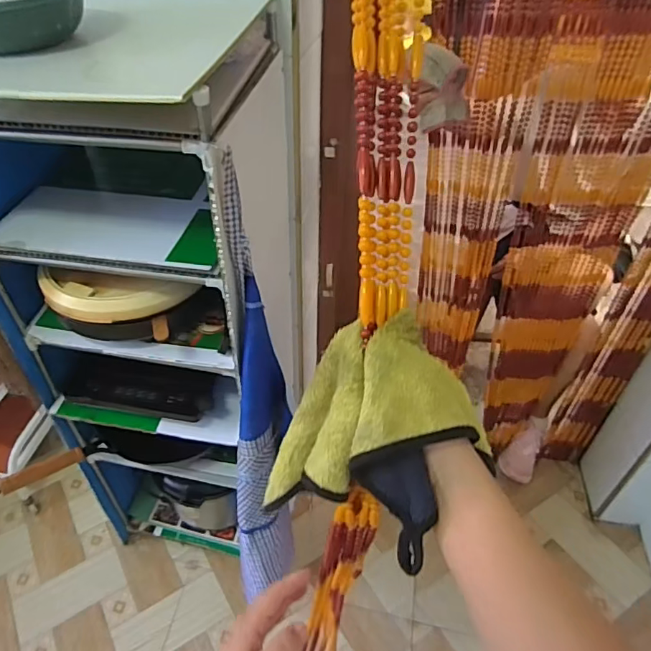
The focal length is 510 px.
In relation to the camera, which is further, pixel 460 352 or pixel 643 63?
pixel 460 352

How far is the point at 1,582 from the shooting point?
1.39 m

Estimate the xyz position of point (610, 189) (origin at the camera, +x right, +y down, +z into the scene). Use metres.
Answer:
(0.563, -0.274, 1.116)

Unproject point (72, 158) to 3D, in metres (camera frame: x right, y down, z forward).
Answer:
(-0.528, -0.346, 0.992)

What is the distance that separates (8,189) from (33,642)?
1250 millimetres

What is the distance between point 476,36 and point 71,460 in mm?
1133

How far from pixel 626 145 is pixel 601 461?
0.97 metres

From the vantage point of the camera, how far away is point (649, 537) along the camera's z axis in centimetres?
152.4

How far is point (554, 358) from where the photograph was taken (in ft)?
4.62

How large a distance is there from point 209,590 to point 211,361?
91.3cm

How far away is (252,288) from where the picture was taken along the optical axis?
2.219ft

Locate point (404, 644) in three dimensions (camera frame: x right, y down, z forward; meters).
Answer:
(0.191, 0.820, 1.349)

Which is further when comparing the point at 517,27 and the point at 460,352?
the point at 460,352

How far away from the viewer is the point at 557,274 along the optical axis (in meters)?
1.24

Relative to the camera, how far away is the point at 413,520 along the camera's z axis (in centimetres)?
38.2

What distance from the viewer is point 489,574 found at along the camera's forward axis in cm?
36.5

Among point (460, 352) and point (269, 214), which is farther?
point (460, 352)

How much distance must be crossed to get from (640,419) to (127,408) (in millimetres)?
1287

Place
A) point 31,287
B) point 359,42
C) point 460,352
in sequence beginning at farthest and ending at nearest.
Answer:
point 460,352 → point 31,287 → point 359,42

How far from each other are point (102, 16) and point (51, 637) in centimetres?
151.0

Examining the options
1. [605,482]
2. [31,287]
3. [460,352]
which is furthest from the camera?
[605,482]

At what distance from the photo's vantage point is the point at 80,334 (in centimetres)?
82.1

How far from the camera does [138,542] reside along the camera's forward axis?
58.86 inches
